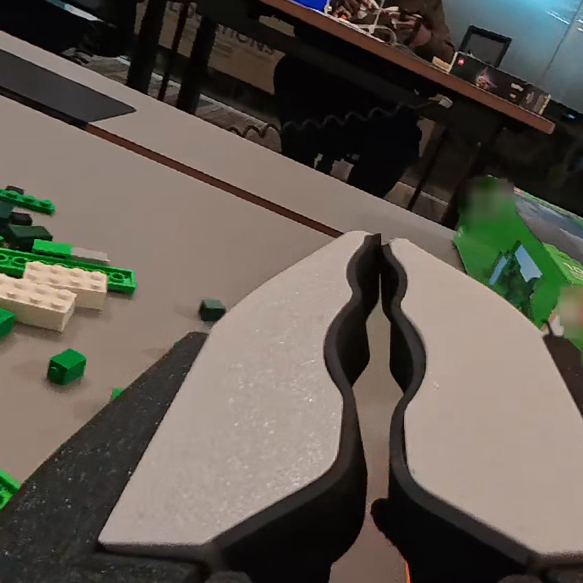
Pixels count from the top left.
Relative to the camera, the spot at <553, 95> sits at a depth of 351.4 centimeters.
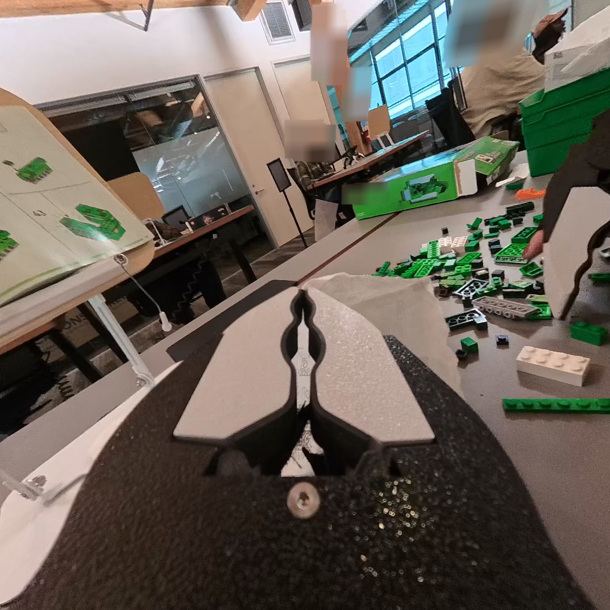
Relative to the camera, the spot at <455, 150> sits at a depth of 64.8 centimeters.
